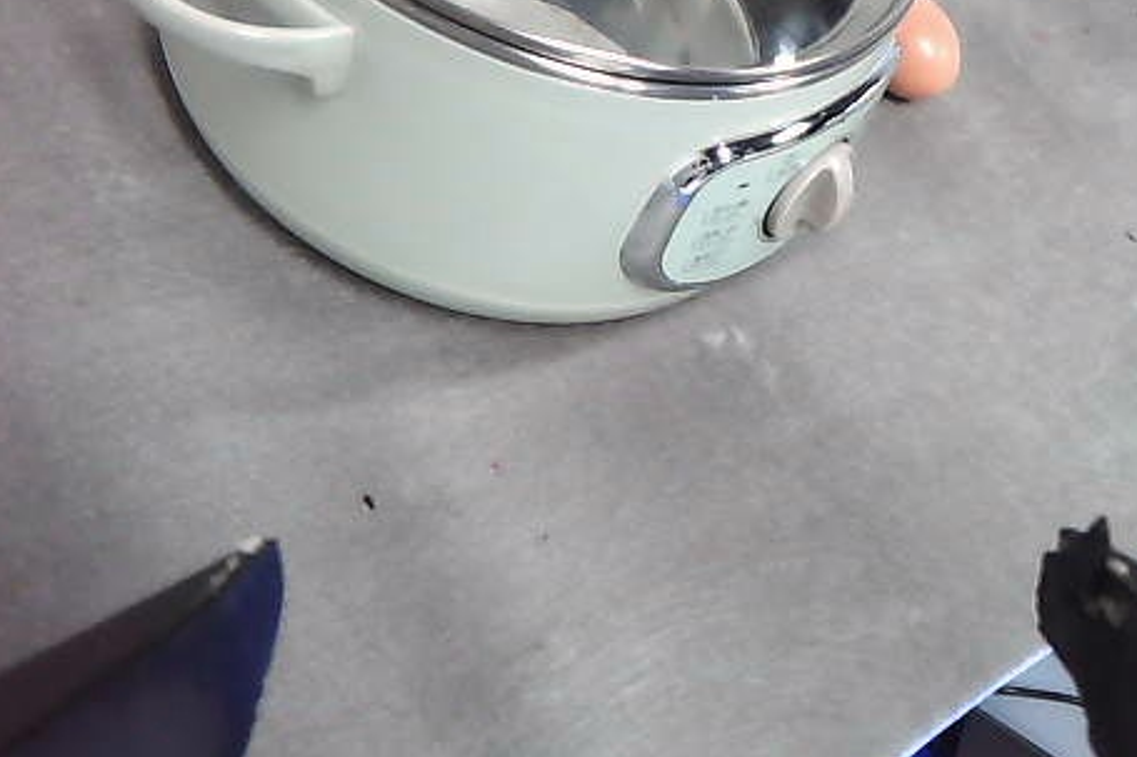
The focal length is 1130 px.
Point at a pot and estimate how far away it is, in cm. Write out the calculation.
Location: (436, 93)
Edges: (161, 32), (890, 32)
Span in pixels = 890 - 161 = 729 px
Actual span: about 20.7 cm
Depth = focal length * actual span / span in pixels = 1130 * 20.7 / 729 = 32.1 cm
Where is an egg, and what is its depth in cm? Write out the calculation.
Location: (930, 43)
Edges: (923, 95), (932, 1)
Span in pixels = sqrt((932 - 923)^2 + (95 - 1)^2) = 94 px
Actual span: about 4.6 cm
Depth = focal length * actual span / span in pixels = 1130 * 4.6 / 94 = 55.3 cm
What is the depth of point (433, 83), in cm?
30.0
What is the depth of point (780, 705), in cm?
36.9
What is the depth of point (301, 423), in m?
0.364
